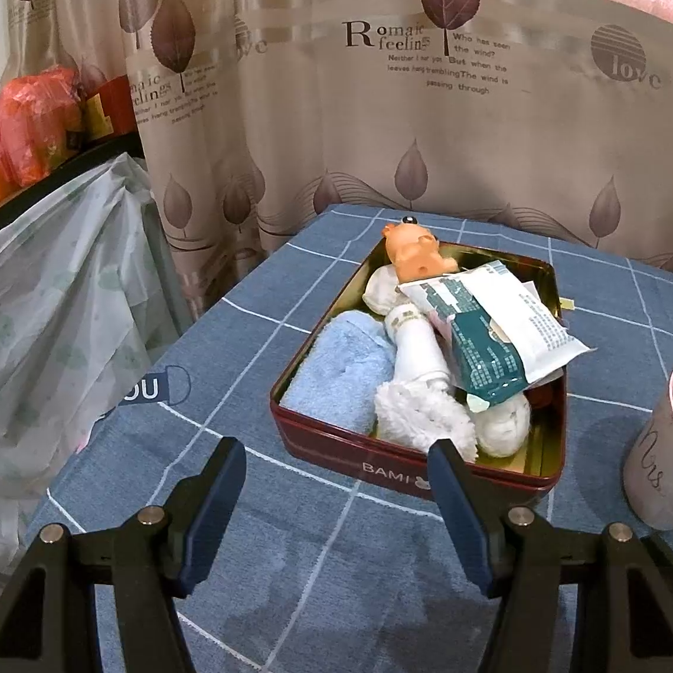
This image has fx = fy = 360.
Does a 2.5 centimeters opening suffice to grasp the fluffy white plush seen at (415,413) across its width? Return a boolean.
False
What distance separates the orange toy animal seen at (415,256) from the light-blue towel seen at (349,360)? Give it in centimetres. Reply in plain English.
A straight line from the orange toy animal seen at (415,256) to the light-blue towel seen at (349,360) would be 10.0 centimeters long.
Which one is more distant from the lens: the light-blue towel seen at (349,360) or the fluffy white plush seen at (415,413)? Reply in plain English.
In this photo, of the light-blue towel seen at (349,360) and the fluffy white plush seen at (415,413), the more distant one is the light-blue towel.
